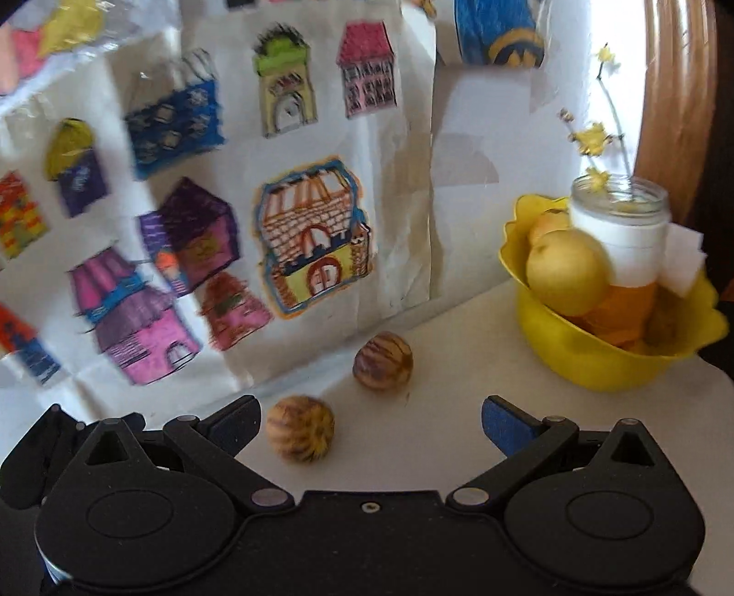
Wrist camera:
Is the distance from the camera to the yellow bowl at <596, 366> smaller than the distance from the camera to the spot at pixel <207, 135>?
No.
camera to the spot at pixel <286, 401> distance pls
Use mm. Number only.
243
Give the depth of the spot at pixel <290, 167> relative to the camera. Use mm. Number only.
189
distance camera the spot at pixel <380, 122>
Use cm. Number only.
19.4
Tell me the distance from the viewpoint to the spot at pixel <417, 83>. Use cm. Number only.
18.6
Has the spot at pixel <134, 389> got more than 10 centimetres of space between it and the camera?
Yes.
